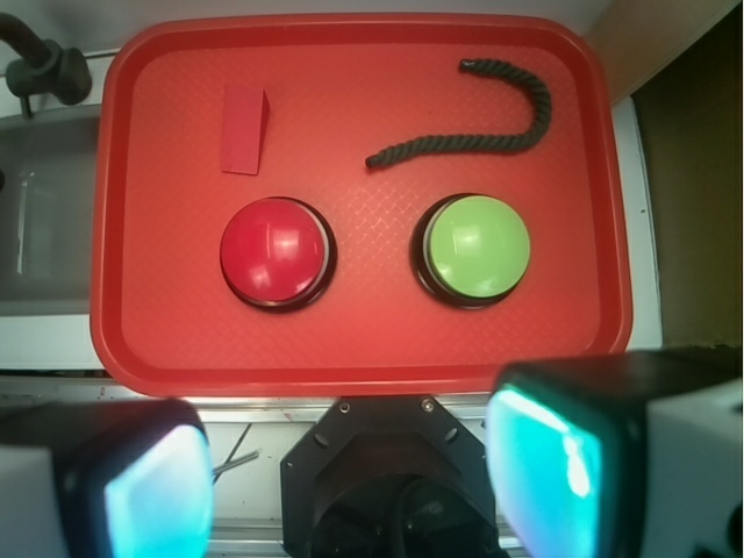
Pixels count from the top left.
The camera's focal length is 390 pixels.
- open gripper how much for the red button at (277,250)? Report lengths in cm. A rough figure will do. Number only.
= 8
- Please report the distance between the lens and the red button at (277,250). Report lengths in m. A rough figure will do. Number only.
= 0.27
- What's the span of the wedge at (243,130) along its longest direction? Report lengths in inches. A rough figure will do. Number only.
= 3
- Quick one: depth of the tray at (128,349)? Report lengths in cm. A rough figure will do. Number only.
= 29
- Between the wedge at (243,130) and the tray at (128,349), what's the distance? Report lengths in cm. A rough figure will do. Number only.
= 19
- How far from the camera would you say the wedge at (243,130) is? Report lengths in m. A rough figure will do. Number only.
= 0.30
